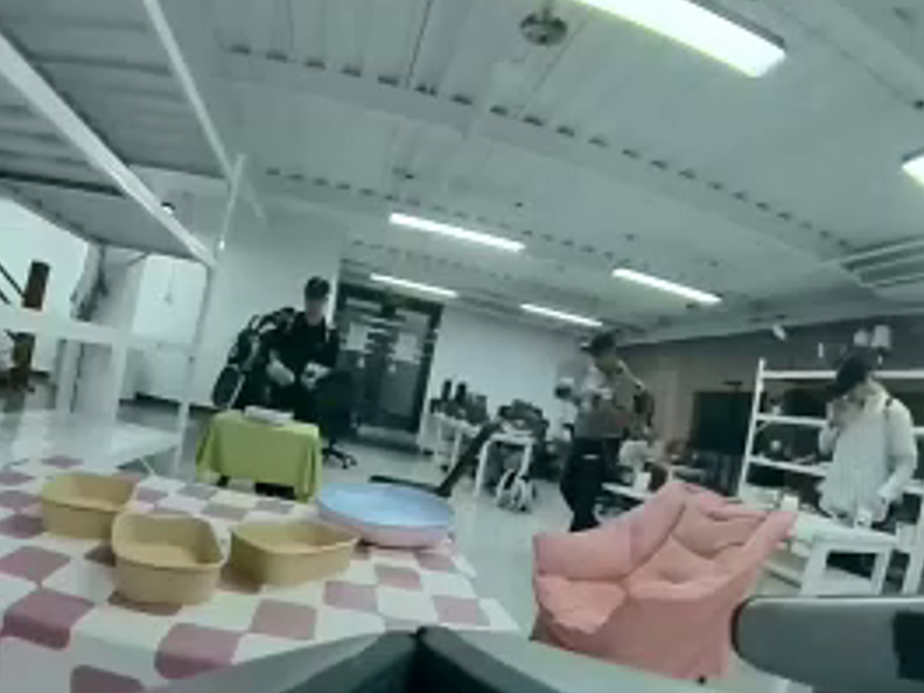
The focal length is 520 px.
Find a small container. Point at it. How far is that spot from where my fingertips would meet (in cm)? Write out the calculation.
Where the fingertips would meet: pixel (449, 624), depth ≈ 11.0 cm
Small container: pixel (260, 565), depth ≈ 59.1 cm
Ahead = object depth − fingertip depth = 59.1 − 11.0 = 48.1 cm
Right of the fingertips ≈ -18.8 cm
Down from the fingertips ≈ 16.4 cm
Total distance = √(ahead² + right² + down²) = √(48.1² + (-18.8)² + 16.4²) = 54.2 cm
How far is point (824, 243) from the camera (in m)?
3.659
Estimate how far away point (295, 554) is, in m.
0.599
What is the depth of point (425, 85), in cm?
306.2
